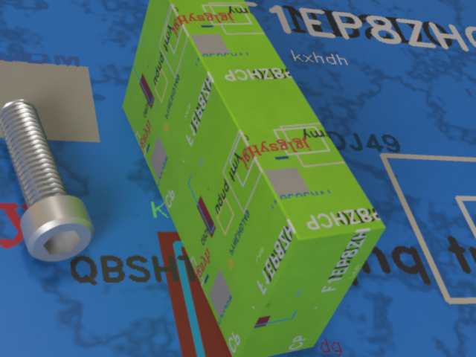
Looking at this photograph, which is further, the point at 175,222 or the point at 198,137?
the point at 175,222

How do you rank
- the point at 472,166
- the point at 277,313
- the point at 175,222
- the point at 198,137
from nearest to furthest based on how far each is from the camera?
the point at 277,313, the point at 198,137, the point at 175,222, the point at 472,166

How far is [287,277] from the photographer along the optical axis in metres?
0.354

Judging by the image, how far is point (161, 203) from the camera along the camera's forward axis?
452 mm

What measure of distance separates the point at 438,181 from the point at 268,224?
20.6 centimetres

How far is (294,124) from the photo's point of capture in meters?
0.383

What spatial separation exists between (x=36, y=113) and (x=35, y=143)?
0.082 ft

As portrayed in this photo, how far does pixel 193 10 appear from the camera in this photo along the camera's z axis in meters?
0.422

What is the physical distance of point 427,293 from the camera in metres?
0.461

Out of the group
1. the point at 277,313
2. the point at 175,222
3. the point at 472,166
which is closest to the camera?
the point at 277,313

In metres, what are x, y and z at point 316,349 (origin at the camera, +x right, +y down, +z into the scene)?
(0.037, 0.081, 0.415)

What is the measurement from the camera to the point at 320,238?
1.119ft

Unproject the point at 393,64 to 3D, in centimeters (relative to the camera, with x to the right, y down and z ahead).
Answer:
(10.8, -7.9, 60.5)

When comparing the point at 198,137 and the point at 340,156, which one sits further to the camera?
the point at 198,137

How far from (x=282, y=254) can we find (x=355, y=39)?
0.303 m

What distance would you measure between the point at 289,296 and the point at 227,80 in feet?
0.329

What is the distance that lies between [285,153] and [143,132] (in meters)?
0.124

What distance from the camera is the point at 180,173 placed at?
430mm

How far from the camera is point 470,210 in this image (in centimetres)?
51.9

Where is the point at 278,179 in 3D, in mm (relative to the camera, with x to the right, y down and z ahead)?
(17, 0, 355)

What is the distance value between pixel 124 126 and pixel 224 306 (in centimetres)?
13.5

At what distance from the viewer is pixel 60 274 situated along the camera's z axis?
0.403 m
